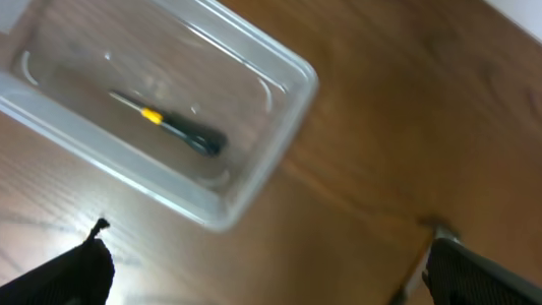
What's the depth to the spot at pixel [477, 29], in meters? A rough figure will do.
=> 0.45 m
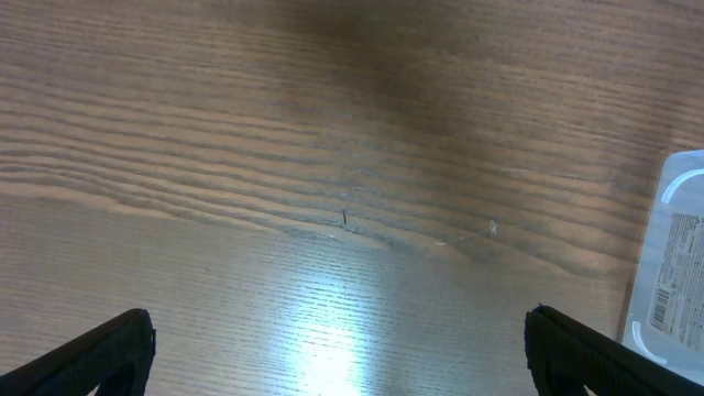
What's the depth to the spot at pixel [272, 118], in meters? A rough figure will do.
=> 0.25 m
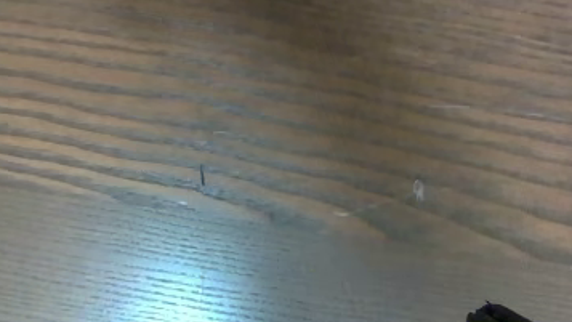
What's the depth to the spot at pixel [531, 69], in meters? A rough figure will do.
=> 0.27 m
